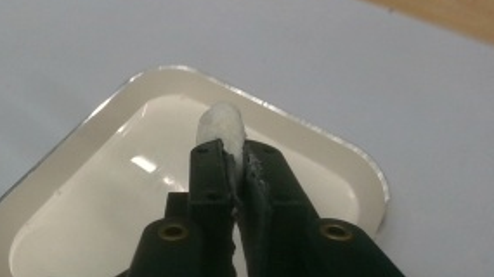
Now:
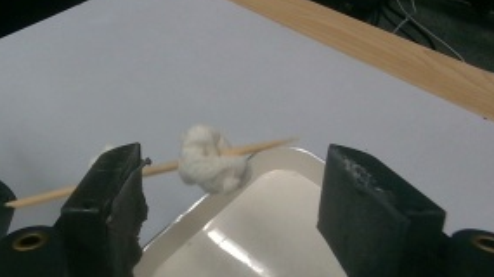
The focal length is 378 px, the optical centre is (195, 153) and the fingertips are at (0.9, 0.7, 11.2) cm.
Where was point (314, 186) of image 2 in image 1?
[204, 107]
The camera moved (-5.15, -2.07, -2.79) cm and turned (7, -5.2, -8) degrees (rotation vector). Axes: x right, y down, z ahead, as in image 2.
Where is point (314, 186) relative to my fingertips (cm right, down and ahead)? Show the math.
Match in image 1: (204, 107)
Lens distortion: small
Without the rotation = (204, 107) rotated by (-7, 5.2, 8) degrees = (241, 157)
Disparity in x = 241 - 314 = -73 px
Pixels from centre = 241 - 195 = 46 px
Depth = (focal length · move right - pixels from centre · move ahead) / disparity = (378 · (-5.15) - 46 · (-2.79)) / (-73) = (-1946.7 - (-128.34)) / (-73) = -1818.36 / (-73) = 24.9 cm
Right of the camera = (x - centre x) · depth / focal length = (314 - 195) · 24.9 / 378 = 7.8 cm
Down from the camera = (y - centre y) · depth / focal length = (186 - 153) · 24.9 / 378 = 2.2 cm
Offset = (right, down, depth) - fingertips = (7.8, 2.2, 24.9) - (0.9, 0.7, 11.2) = (6.9, 1.5, 13.7) cm
If I closed now, would that point be between the fingertips? no
